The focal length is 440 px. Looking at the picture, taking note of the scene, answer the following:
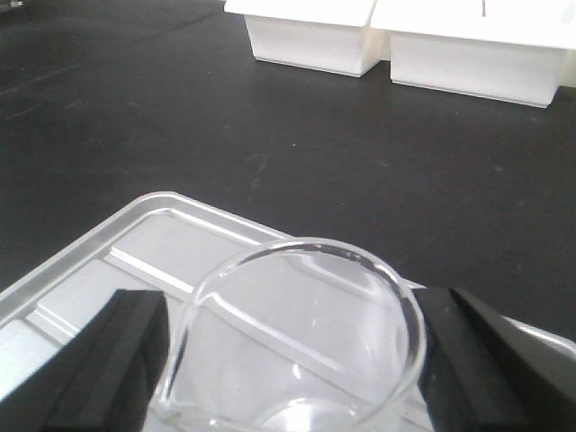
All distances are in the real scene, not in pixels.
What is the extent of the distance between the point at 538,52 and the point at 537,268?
0.578 ft

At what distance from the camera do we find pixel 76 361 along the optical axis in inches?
3.15

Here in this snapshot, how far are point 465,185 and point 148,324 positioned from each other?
220 mm

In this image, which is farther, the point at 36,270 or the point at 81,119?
the point at 81,119

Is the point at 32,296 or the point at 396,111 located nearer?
the point at 32,296

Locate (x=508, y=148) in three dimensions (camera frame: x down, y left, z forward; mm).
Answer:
(-35, -146, 296)

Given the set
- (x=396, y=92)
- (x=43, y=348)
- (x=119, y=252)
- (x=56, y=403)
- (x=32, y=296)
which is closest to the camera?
(x=56, y=403)

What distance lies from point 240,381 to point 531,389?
12.1 centimetres

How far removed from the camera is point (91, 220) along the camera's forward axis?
0.258m

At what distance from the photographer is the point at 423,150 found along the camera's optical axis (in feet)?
0.983

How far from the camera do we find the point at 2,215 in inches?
10.45

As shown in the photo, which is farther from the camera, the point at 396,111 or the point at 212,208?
the point at 396,111

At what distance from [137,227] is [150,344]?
15.5cm

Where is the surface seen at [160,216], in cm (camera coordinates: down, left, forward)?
(0.8, 7.0, 24.4)

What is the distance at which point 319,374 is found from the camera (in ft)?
0.568

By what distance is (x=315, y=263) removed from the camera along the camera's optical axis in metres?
0.157

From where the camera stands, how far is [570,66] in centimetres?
32.2

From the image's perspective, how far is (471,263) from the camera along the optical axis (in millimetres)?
212

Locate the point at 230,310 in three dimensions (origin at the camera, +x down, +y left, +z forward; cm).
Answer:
(4.8, 2.5, 19.5)

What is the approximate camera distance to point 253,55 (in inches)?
19.13

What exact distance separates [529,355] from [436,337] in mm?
18

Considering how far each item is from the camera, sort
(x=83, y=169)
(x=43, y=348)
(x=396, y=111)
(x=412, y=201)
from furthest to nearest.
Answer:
(x=396, y=111)
(x=83, y=169)
(x=412, y=201)
(x=43, y=348)

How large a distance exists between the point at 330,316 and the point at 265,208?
0.085m
